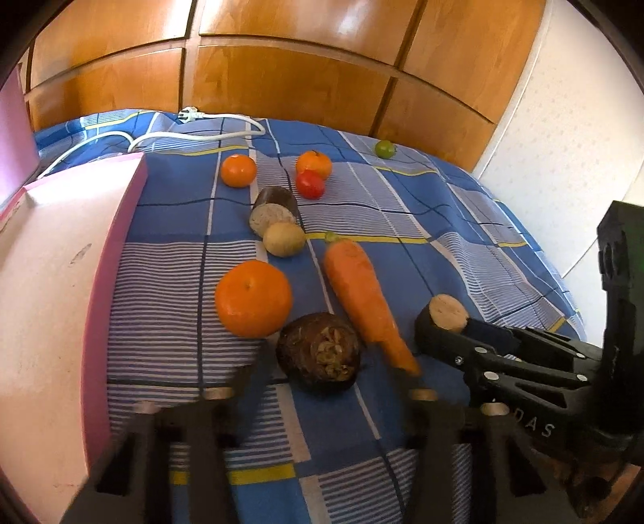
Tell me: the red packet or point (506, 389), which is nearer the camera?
I don't see any red packet in this image.
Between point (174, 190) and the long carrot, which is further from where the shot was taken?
Point (174, 190)
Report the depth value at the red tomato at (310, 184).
22.5 centimetres
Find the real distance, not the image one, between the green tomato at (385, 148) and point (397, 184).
9.2 centimetres
